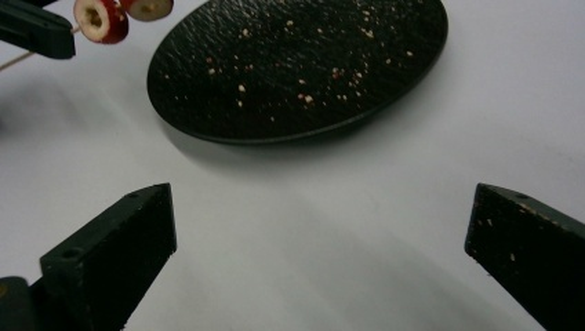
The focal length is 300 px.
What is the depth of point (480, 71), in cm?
18.0
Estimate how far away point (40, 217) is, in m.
0.18
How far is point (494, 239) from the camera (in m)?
0.08
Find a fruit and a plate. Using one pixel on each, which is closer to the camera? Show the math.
Fruit: pixel (104, 21), depth ≈ 17.8 cm
Plate: pixel (297, 62), depth ≈ 20.6 cm
Compare the depths: 17.8 < 20.6
Closer: fruit
